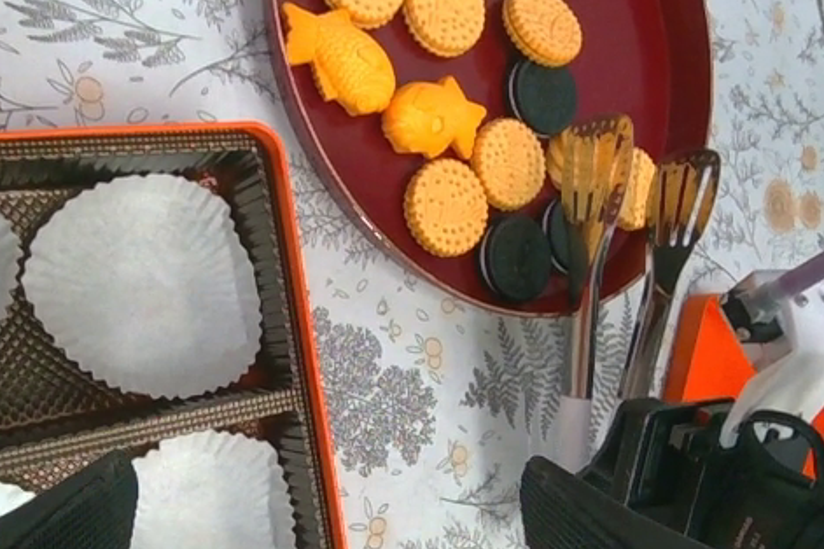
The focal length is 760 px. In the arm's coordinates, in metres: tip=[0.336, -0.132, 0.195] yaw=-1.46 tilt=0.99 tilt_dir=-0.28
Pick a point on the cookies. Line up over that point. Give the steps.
Cookies: at (446, 208)
Going straight down, the gripper lands at: (134, 427)
Error right in the image ≈ 0.163 m
Error up in the image ≈ 0.104 m
Image right, in the arm's axes = (cos(yaw), sin(yaw)) = (cos(-1.46), sin(-1.46)) = (0.111, -0.994)
Image up, in the arm's axes = (-sin(yaw), cos(yaw)) = (0.994, 0.111)
Move = error right * image right + error up * image up = 0.163 * (0.111, -0.994) + 0.104 * (0.994, 0.111) = (0.121, -0.150) m
Goal = tip + move = (0.336, -0.132) + (0.121, -0.150) = (0.457, -0.282) m
Length of the move = sqrt(0.121^2 + (-0.150)^2) = 0.193 m
Lined up to begin with (within 0.02 m)? 0.193 >= 0.02, so no
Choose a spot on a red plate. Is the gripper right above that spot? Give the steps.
Red plate: at (635, 49)
Going straight down, the gripper lands at: (134, 427)
Error right in the image ≈ 0.320 m
Error up in the image ≈ 0.223 m
Image right, in the arm's axes = (cos(yaw), sin(yaw)) = (cos(-1.46), sin(-1.46)) = (0.111, -0.994)
Image up, in the arm's axes = (-sin(yaw), cos(yaw)) = (0.994, 0.111)
Move = error right * image right + error up * image up = 0.320 * (0.111, -0.994) + 0.223 * (0.994, 0.111) = (0.257, -0.293) m
Goal = tip + move = (0.336, -0.132) + (0.257, -0.293) = (0.593, -0.425) m
Length of the move = sqrt(0.257^2 + (-0.293)^2) = 0.390 m
Lined up (within 0.02 m)? 0.390 >= 0.02, so no
